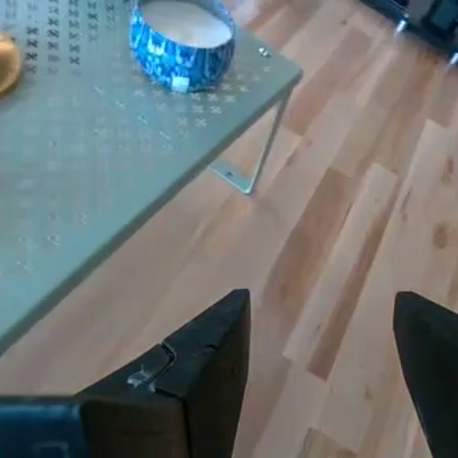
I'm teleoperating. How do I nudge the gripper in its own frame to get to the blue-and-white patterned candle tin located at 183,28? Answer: 7.0 cm left / 8.8 cm up / 17.9 cm forward.
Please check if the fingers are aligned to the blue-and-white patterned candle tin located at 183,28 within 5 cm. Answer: No.
